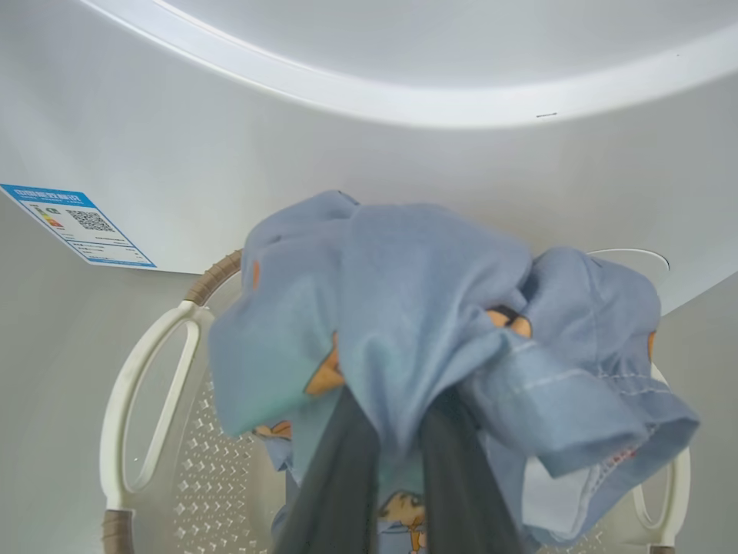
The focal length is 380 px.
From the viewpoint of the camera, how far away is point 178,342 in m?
0.238

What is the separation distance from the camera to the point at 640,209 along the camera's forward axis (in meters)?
0.226

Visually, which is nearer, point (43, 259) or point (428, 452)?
point (428, 452)

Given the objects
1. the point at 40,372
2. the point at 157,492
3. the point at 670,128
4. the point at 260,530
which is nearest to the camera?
the point at 670,128

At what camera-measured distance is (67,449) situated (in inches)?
12.67

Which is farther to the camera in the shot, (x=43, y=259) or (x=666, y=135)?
(x=43, y=259)

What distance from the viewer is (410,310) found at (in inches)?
3.01

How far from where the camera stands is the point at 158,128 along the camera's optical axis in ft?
0.702

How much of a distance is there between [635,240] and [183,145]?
1.002ft

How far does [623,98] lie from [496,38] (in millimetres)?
66

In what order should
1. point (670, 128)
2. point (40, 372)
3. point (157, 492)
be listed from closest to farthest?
point (670, 128) → point (157, 492) → point (40, 372)

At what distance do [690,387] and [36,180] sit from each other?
57.0 cm

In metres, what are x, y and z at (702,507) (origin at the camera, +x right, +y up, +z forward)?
(0.283, -0.198, 0.285)

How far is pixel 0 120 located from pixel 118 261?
17.1cm

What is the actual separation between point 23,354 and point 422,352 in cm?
43.1

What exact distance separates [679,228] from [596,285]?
20.5 cm

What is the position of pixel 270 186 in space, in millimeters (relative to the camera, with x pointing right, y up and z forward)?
(-62, 57, 248)

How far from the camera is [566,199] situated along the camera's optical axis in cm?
22.7

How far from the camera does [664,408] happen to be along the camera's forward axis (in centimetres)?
9.9

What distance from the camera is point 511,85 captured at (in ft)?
0.583

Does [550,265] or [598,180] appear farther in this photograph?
[598,180]

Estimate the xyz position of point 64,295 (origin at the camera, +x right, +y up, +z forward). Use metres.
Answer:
(-0.291, -0.017, 0.386)

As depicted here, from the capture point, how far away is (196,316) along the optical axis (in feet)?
0.776
